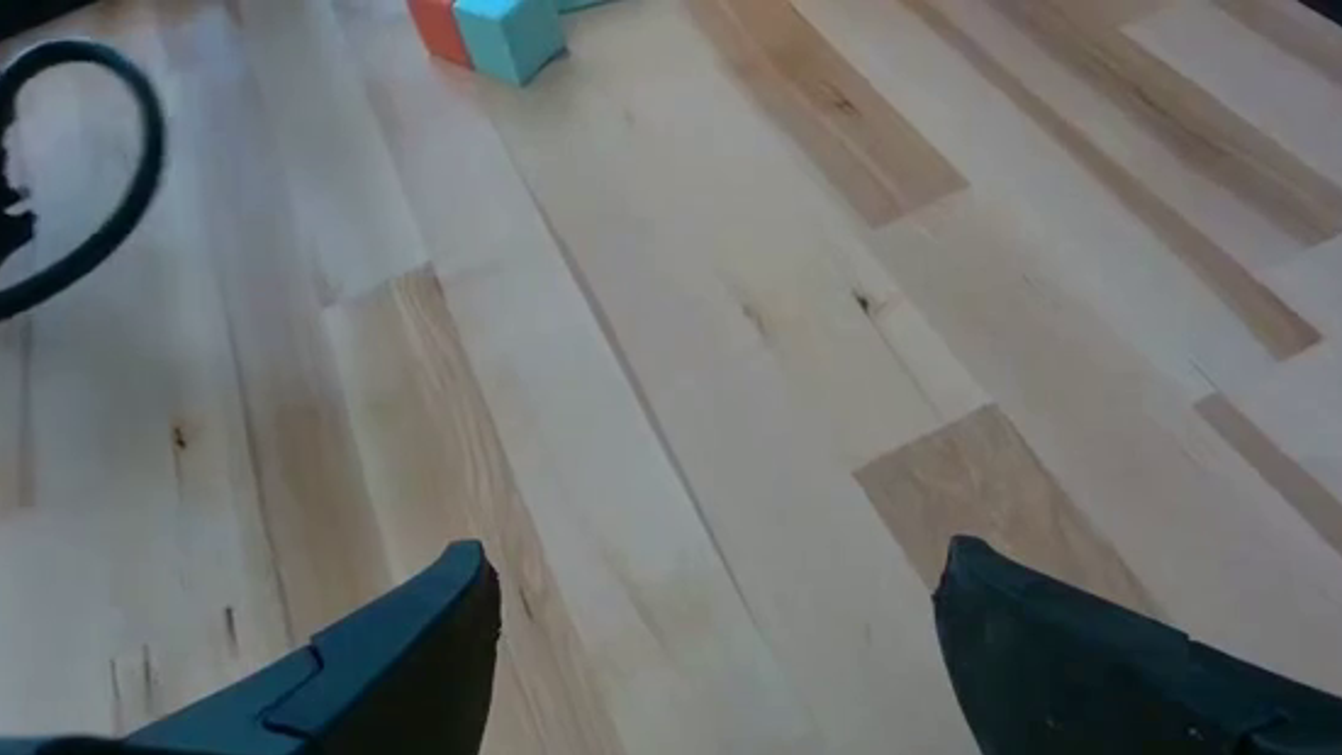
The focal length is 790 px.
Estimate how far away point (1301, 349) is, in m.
0.216
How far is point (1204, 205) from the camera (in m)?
0.245
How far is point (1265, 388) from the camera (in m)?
0.213
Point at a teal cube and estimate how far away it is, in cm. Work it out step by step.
Pixel: (507, 59)
Edges: (466, 42), (563, 42)
Apparent span = 563 - 466 = 97 px
Real span: about 4.1 cm
Distance from the camera = focal length * real span / apparent span = 790 * 4.1 / 97 = 33.4 cm
